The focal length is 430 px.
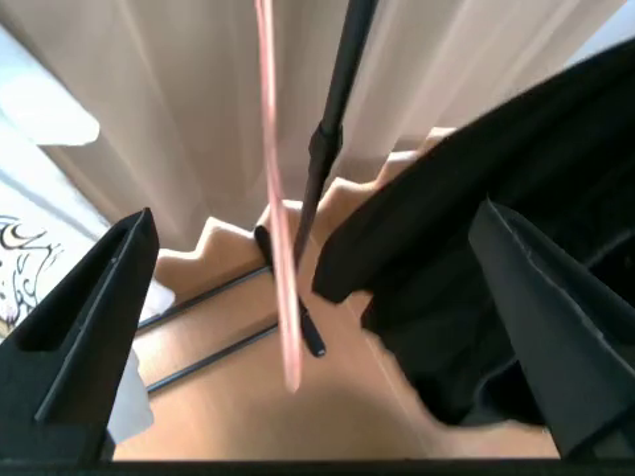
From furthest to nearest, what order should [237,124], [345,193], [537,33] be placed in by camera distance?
[345,193], [537,33], [237,124]

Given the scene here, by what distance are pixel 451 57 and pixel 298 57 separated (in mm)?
385

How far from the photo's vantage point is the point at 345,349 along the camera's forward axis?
3.871 ft

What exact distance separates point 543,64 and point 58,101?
1175 millimetres

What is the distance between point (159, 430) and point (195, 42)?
933 mm

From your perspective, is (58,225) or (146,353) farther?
(146,353)

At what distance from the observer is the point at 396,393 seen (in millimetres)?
1150

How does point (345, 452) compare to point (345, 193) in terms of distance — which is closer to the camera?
point (345, 452)

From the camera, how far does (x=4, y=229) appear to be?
1.363 feet

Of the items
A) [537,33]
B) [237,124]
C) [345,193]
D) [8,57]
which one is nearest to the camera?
[8,57]

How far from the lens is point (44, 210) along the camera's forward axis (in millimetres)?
422

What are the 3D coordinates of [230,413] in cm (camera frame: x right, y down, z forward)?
(-22.2, 44.9, 109.0)

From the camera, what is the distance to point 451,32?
0.809 m

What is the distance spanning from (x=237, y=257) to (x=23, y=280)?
2.433 feet

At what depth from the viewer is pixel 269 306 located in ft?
3.868

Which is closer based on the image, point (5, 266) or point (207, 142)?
point (5, 266)

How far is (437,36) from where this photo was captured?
79.9 centimetres

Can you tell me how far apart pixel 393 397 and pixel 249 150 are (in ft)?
2.439

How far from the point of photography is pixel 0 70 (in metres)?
0.370

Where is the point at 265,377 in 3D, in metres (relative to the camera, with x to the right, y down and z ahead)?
(-0.137, 0.366, 1.128)

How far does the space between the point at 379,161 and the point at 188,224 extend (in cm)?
56.3

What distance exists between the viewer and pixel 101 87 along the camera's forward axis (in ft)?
1.656

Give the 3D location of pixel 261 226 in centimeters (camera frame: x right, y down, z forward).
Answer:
(-16.2, -3.5, 124.0)
